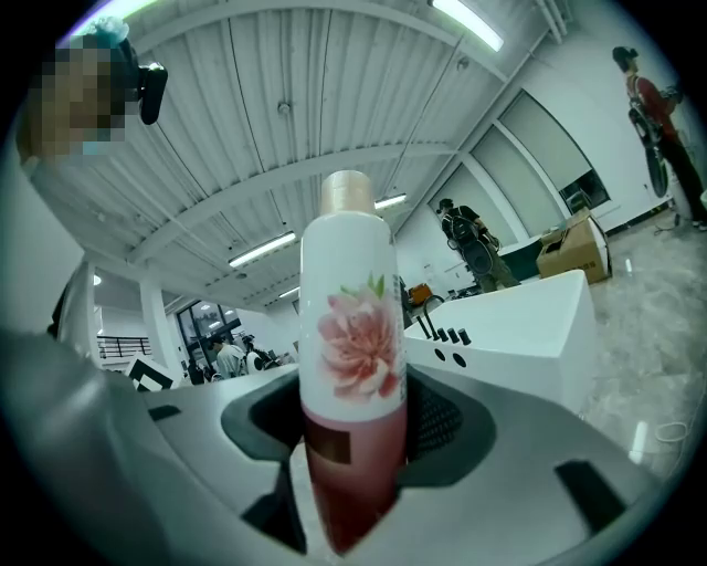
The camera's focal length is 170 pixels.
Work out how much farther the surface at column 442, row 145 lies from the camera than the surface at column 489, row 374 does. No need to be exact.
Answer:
roughly 1.9 metres
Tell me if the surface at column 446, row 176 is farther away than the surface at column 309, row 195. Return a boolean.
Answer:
true
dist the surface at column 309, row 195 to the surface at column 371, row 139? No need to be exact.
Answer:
roughly 1.3 metres
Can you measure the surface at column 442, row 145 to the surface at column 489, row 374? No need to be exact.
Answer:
roughly 4.0 metres
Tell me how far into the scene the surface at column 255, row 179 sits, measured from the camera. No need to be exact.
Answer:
roughly 1.7 metres
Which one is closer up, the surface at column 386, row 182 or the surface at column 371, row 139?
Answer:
the surface at column 371, row 139
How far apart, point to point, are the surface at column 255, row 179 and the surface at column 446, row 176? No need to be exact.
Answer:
roughly 4.1 metres
